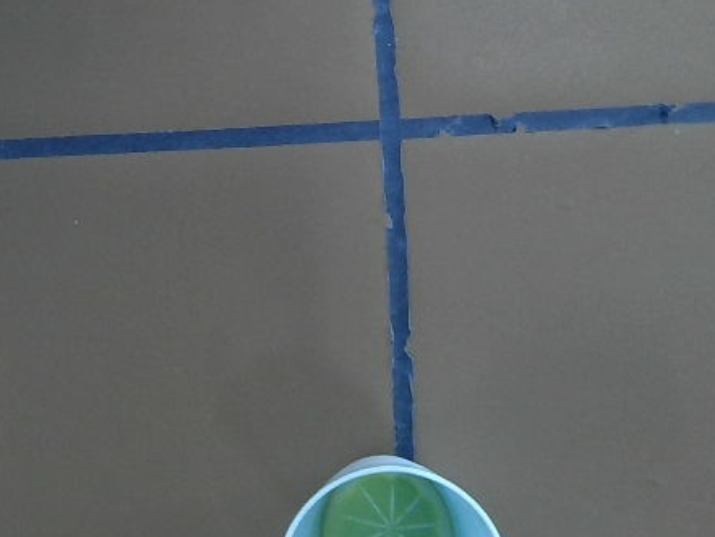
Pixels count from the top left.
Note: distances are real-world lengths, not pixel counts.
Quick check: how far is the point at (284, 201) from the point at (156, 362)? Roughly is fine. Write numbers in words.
nine centimetres
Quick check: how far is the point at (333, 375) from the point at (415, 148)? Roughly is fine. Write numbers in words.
eleven centimetres
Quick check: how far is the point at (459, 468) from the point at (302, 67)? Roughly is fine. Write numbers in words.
twenty centimetres
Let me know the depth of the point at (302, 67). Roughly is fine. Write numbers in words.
thirty-six centimetres
